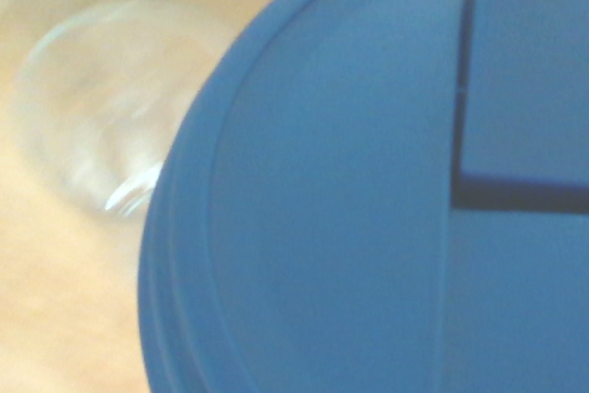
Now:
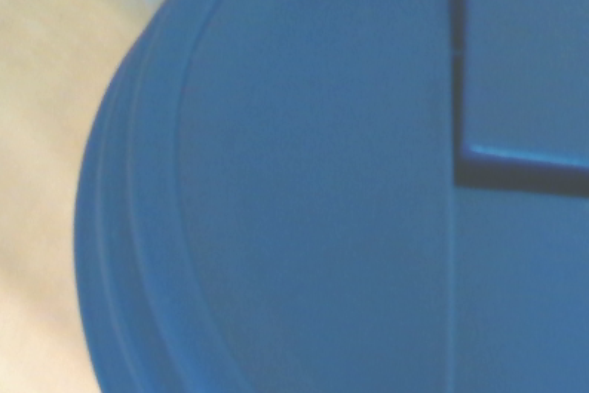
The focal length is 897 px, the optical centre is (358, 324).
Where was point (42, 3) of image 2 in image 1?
[62, 251]
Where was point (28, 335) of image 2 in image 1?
out of view
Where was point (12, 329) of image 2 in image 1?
out of view
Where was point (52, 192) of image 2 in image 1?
out of view
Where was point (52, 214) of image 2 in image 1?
out of view
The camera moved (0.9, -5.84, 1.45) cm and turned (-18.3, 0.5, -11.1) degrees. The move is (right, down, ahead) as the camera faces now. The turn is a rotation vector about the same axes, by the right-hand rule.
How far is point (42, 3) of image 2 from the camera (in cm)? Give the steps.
In image 1: (62, 251)
Lens distortion: small
Without the rotation = (62, 251) rotated by (18.3, -0.5, 11.1) degrees = (76, -120)
Shift in y = -120 − 3 = -123 px
Pixels from centre = -120 − 324 = -444 px
Depth = (focal length × move down − pixels from centre × move ahead) ÷ shift = (897 × (-5.84) − (-444) × 1.45) ÷ (-123) = (-5238.48 − (-643.8)) ÷ (-123) = -4594.68 ÷ (-123) = 37.4 cm
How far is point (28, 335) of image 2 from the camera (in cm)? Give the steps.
In image 1: out of view, so can't triangulate
Depth ≈ 39.5 cm
